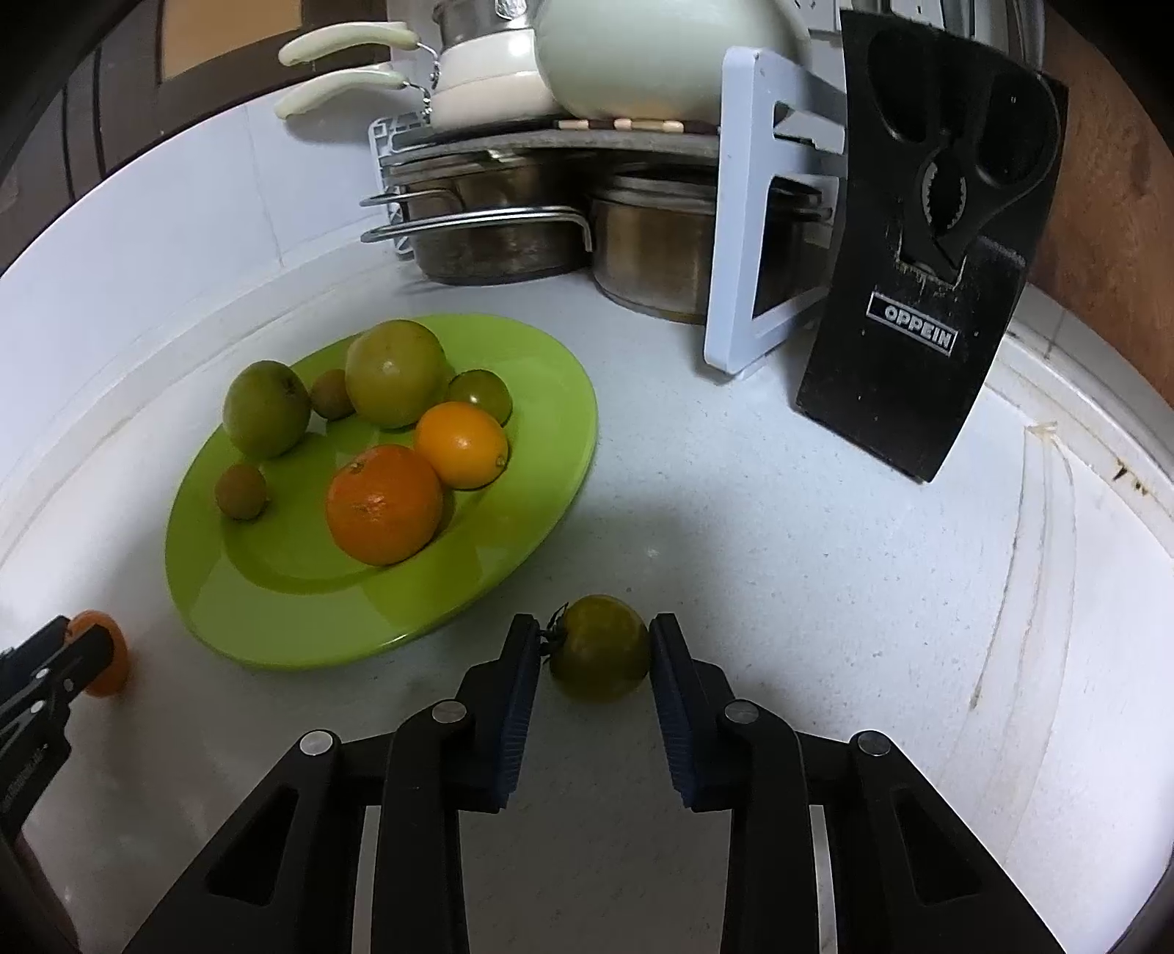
<question>If you swept your eyes up from the bottom edge of the picture, which of the black OPPEIN knife block near <924, 243> or the green tomato near <600, 646> would you come to first?</question>
<answer>The green tomato.</answer>
<question>On the horizontal interval spanning the centers of the black OPPEIN knife block near <924, 243> and the green tomato near <600, 646>, which end, right or left, is the green tomato near <600, 646> at?</question>
<answer>Left.</answer>
